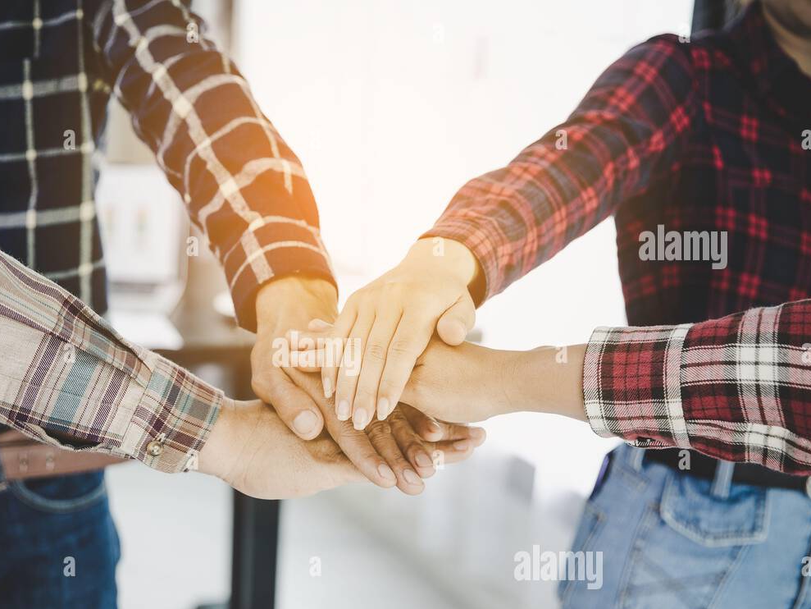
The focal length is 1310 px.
closer: point <185, 412> or the black table leg:
point <185, 412>
depth at the shirt cuff seen at <636, 384>:
1.44 meters
depth reading for point <386, 386>:
1.55 meters
point <596, 190> depth estimate:
1.59 meters
point <185, 412> to the shirt cuff seen at <636, 384> dist:
0.51 meters
distance between point <524, 6> and the black table leg seen at <253, 604>:
1.40 meters
depth reading for point <524, 6>:
2.62 meters
straight-line distance point <386, 386> to point <596, 190>:
0.35 meters
